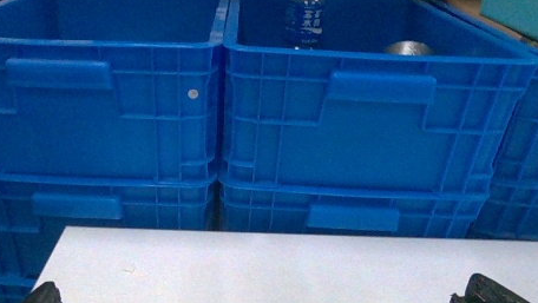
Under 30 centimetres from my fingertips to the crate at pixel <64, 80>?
No.
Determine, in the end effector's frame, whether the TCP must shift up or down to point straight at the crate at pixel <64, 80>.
Down.
